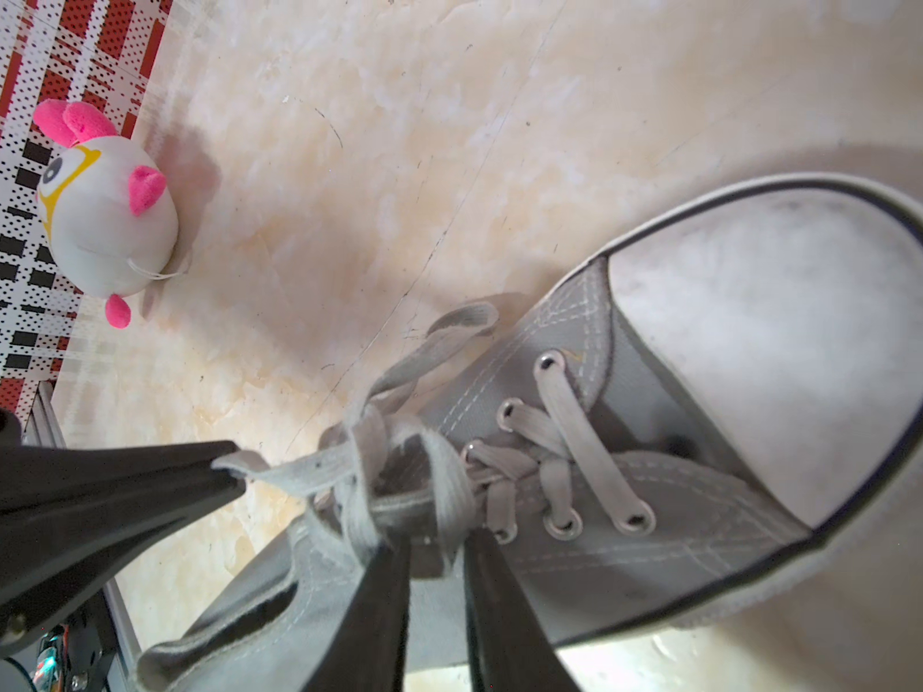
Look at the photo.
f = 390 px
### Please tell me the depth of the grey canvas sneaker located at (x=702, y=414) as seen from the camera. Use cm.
about 8.8 cm

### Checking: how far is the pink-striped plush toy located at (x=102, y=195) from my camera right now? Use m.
about 0.291 m

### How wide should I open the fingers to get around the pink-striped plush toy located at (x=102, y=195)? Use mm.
about 93 mm

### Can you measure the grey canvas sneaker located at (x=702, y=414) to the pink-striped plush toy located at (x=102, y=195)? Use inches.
about 15.3 in

